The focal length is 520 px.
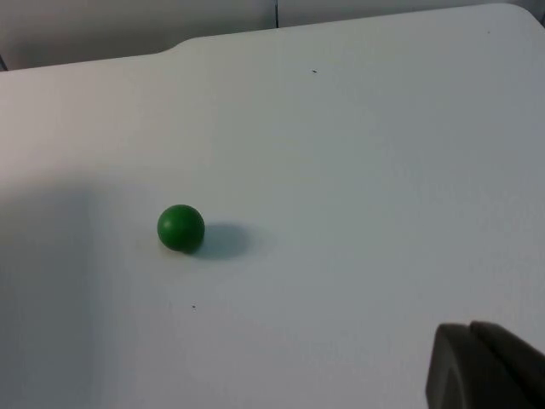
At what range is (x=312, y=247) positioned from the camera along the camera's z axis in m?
0.48

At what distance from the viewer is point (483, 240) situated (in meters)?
0.48

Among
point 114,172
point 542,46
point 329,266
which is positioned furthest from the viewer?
point 542,46

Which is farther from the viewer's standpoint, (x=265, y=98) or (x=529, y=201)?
(x=265, y=98)

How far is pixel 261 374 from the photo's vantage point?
15.85 inches

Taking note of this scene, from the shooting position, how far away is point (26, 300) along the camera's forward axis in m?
0.46

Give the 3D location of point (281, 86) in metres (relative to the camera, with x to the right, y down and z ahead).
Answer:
(0.012, -0.166, 0.649)

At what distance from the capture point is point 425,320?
427 millimetres

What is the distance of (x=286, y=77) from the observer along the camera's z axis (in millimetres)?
661

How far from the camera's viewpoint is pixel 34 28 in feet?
2.40

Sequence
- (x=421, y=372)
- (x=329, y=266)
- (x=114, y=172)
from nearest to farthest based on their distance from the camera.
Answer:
(x=421, y=372)
(x=329, y=266)
(x=114, y=172)

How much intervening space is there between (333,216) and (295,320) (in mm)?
121

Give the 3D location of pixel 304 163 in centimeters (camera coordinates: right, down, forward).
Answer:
(3.5, -6.0, 55.6)

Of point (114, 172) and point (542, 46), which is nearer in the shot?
point (114, 172)

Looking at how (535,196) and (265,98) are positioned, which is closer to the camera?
(535,196)

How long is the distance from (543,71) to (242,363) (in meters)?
0.52

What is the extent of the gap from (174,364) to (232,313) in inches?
2.43

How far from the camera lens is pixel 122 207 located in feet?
1.72

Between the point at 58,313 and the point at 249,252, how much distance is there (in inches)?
6.77

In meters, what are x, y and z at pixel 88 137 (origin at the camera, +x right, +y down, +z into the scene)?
(-0.210, -0.094, 0.600)

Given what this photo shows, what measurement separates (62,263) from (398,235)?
313 millimetres

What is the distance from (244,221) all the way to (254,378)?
161mm

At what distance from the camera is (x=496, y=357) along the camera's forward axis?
0.10 meters
